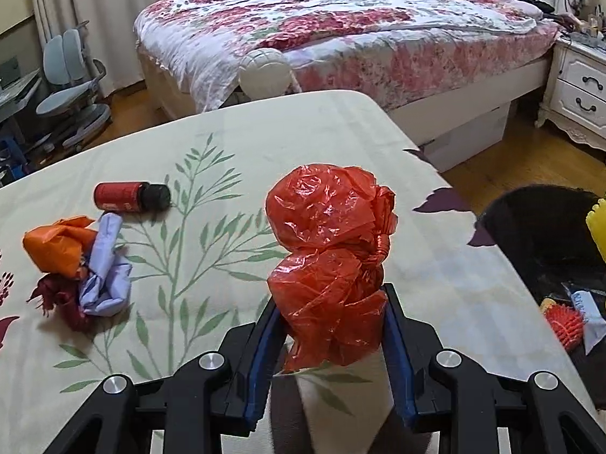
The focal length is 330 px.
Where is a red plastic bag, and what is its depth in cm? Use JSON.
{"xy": [332, 215], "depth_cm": 10.8}
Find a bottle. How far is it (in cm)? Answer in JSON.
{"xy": [110, 195], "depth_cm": 22.0}
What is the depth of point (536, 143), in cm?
144.7
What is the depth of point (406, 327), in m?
0.090
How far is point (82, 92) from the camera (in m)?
1.602
